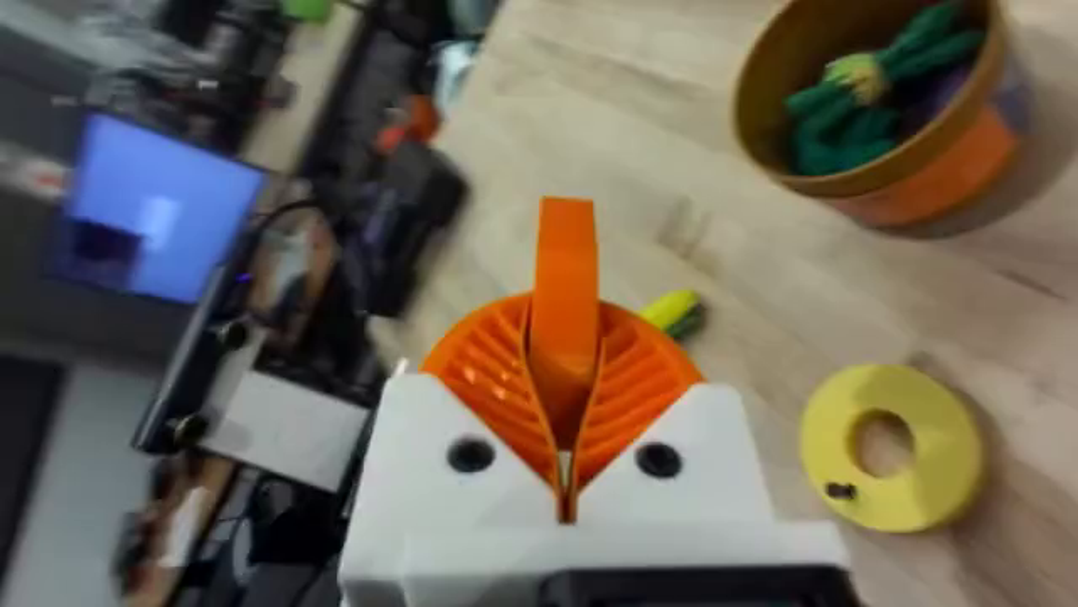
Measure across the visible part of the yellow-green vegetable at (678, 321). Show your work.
True span ≈ 4.0 cm
Endpoints: (664, 295), (687, 338)
Apparent span = sqrt((687 - 664)^2 + (338 - 295)^2) = 49 px
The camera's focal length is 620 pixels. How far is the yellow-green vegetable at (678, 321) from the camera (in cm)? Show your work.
Depth = focal length * true span / apparent span = 620 * 4.0 / 49 = 50.6 cm
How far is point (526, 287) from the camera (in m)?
0.67
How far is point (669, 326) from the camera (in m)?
0.47
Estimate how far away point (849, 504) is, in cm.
33.4
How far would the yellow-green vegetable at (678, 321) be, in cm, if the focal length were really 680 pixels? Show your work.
Depth = focal length * true span / apparent span = 680 * 4.0 / 49 = 55.5 cm
